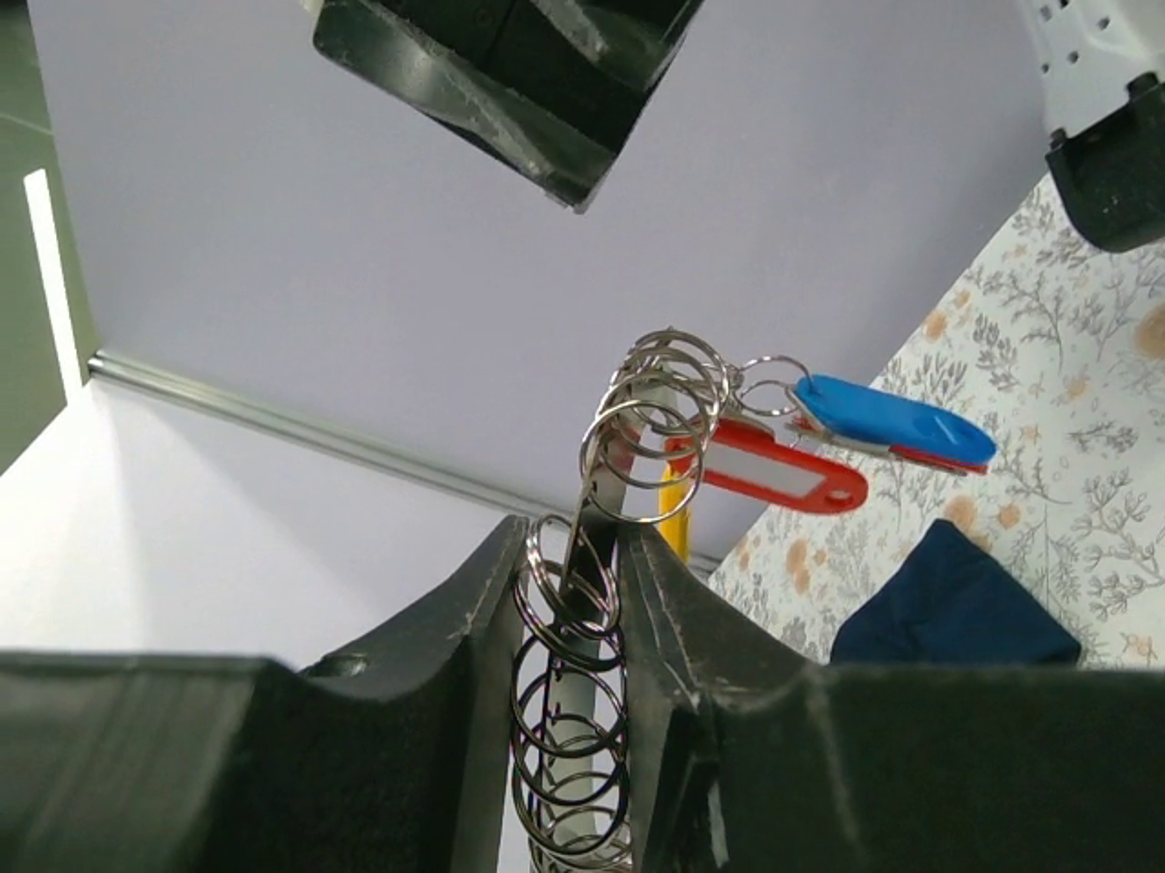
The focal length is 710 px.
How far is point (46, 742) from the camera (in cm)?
3.1
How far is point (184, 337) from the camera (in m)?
0.94
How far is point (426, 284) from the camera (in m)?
0.85
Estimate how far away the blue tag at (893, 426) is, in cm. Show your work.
Actual size ≈ 1.2 cm
Edge pixels: (888, 445), (902, 396)
Size in the image = √((902 − 888)² + (445 − 396)²) = 51 px
Distance = focal length × actual size ÷ size in the image = 710 × 1.2 ÷ 51 = 16.7 cm
